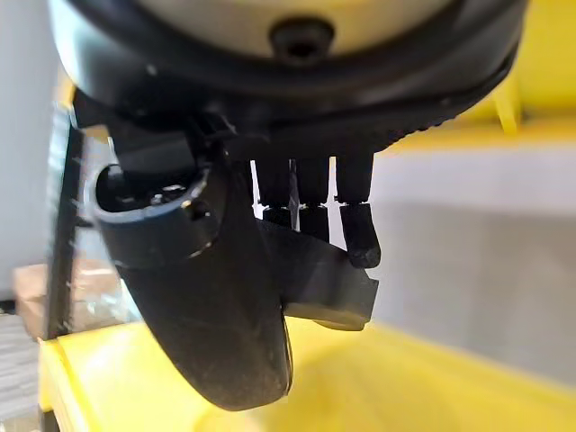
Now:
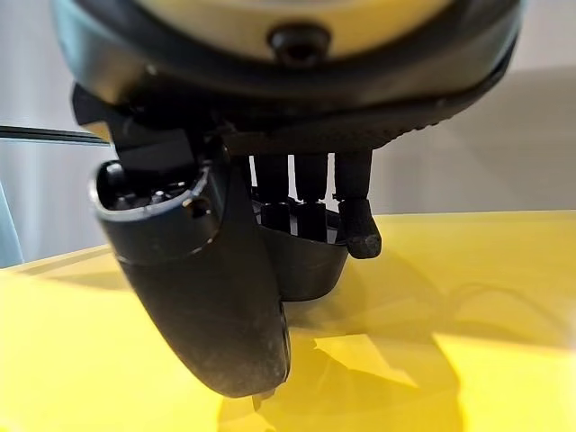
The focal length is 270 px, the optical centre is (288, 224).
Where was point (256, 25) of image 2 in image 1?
on the gripper
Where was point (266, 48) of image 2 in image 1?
on the gripper
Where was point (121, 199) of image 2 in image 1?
on the gripper
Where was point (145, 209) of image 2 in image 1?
on the gripper
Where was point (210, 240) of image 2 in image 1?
on the gripper
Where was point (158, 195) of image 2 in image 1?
on the gripper
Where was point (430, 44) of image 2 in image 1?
on the gripper
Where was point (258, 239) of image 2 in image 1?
on the gripper
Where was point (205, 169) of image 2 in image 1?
on the gripper
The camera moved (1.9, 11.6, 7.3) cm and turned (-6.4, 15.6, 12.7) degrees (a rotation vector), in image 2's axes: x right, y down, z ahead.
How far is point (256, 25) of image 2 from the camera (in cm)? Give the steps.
Match in image 1: it moves with the camera, so can't triangulate
Depth by eye ≈ 4.0 cm
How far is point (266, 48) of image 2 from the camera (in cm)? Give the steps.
Match in image 1: it moves with the camera, so can't triangulate
Depth by eye ≈ 4.3 cm
